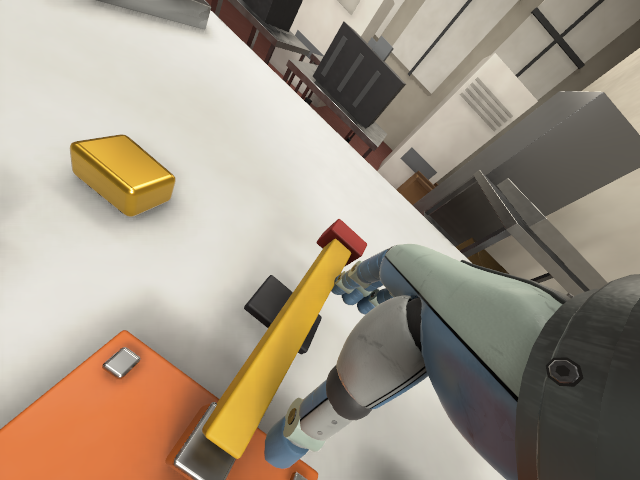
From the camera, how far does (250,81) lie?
50.3cm

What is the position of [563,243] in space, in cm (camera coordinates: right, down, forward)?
(95.3, 1.4, 90.2)

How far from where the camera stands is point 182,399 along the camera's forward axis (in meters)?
0.129

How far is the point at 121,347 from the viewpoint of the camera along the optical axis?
0.413 ft

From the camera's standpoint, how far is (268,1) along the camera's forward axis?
1.857m

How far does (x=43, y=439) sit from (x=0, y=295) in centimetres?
9.4

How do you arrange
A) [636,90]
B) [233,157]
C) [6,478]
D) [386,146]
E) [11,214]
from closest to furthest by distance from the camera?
[6,478] → [11,214] → [233,157] → [636,90] → [386,146]

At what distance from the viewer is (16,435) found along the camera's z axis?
9.4 cm

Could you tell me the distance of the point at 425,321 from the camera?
0.063 m

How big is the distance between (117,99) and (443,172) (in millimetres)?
3550

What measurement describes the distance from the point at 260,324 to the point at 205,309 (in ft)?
0.164

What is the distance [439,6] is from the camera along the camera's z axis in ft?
11.505

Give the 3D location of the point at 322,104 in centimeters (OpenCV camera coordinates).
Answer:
(3.9, -209.8, 357.1)

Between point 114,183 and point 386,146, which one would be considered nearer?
point 114,183

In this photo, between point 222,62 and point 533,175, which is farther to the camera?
point 533,175

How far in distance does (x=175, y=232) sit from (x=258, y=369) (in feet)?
0.520

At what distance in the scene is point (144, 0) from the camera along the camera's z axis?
0.385 meters

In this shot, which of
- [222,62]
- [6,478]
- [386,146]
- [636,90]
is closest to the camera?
[6,478]

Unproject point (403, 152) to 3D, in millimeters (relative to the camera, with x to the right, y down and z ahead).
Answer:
(1157, -1212, 3194)

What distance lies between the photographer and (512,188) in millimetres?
1170

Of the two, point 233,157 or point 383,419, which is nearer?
point 383,419

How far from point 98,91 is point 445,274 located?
14.91 inches

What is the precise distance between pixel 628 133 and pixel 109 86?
2.218 meters
